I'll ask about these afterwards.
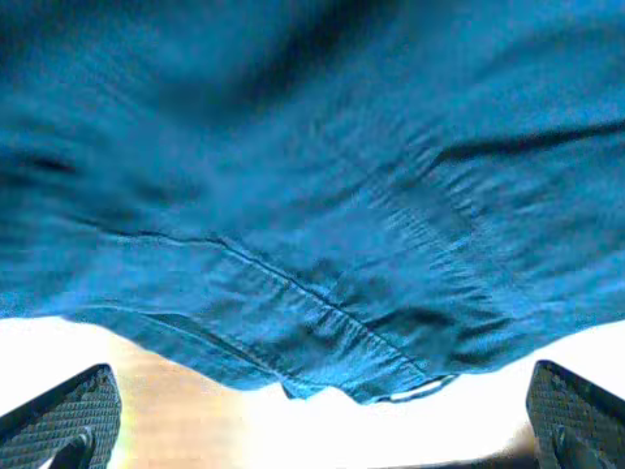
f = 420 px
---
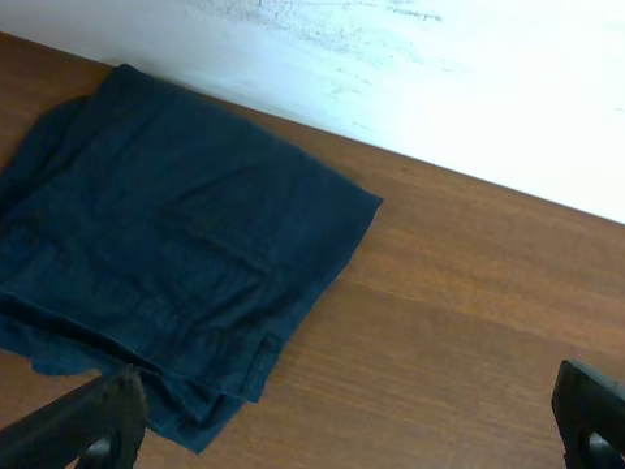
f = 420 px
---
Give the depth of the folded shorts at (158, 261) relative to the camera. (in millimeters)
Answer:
351 millimeters or so.
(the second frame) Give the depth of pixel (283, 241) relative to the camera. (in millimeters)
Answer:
That's 357 millimeters.
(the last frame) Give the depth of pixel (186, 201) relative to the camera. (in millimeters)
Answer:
Pixel (186, 201) sits about 366 millimeters away.
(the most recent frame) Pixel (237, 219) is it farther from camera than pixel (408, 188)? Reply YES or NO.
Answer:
NO
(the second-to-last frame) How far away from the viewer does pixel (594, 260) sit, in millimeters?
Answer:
Close to 174 millimeters.
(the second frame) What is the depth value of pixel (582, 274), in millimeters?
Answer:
Estimated at 415 millimeters.
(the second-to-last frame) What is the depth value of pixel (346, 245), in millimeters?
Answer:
170 millimeters or so.
